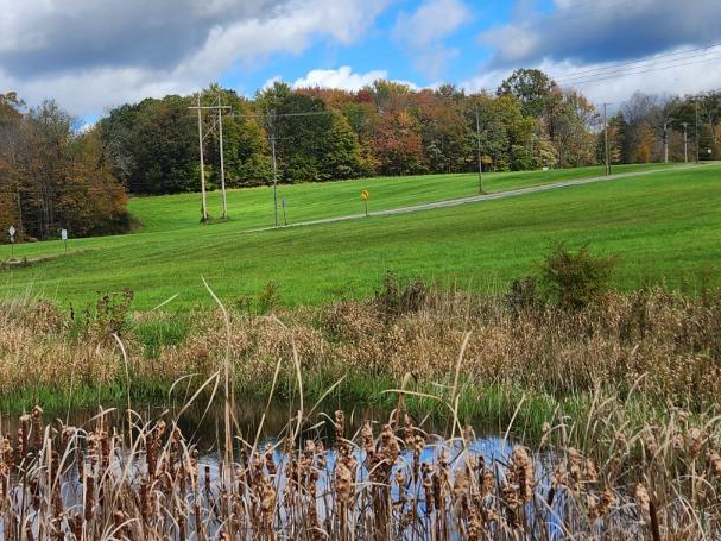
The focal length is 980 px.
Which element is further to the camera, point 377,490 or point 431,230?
point 431,230

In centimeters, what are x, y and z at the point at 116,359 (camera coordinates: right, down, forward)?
(-385, 142, 1509)

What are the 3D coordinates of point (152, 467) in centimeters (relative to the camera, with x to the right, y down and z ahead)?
(-95, 90, 439)

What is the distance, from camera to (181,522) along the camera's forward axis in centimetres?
408

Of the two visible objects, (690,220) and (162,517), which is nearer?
(162,517)

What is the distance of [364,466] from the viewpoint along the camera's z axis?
4479mm

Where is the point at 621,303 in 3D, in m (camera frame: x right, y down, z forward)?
(3.84, 0.50, 15.78)

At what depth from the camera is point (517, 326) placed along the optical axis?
14.9 m

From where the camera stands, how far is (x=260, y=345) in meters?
14.6

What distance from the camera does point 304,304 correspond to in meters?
20.0

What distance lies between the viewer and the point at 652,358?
11.9 meters

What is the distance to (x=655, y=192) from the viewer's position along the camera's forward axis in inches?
2009

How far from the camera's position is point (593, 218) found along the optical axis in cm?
3998

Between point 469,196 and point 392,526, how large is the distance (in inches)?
2494

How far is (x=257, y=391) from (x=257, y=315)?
3695 millimetres

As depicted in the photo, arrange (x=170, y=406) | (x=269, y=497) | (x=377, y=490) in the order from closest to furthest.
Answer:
(x=269, y=497)
(x=377, y=490)
(x=170, y=406)

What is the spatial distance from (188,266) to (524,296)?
17443mm

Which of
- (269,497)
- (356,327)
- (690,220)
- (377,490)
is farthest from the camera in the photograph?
(690,220)

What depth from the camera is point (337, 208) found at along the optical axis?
6773 centimetres

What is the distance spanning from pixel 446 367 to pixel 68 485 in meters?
6.79

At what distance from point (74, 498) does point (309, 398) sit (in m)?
8.21

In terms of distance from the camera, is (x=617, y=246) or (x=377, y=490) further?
(x=617, y=246)

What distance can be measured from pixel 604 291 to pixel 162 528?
1249 cm
